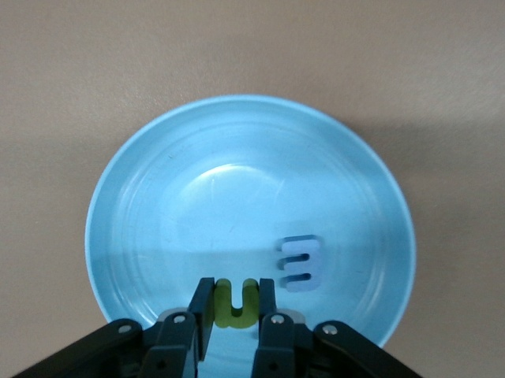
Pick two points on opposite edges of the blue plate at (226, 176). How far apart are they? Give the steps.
Real size ≈ 18.7 cm
Edge pixels: (91, 202), (412, 227)
Apparent size = √((412 − 91)² + (227 − 202)²) = 322 px
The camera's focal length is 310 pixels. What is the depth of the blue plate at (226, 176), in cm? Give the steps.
Depth = focal length × real size ÷ apparent size = 310 × 18.7 ÷ 322 = 18.0 cm
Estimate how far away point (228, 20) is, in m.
0.181
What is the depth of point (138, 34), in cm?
18.6
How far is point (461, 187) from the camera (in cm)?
19.1
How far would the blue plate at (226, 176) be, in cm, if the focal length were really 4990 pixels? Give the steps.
Depth = focal length × real size ÷ apparent size = 4990 × 18.7 ÷ 322 = 289.8 cm
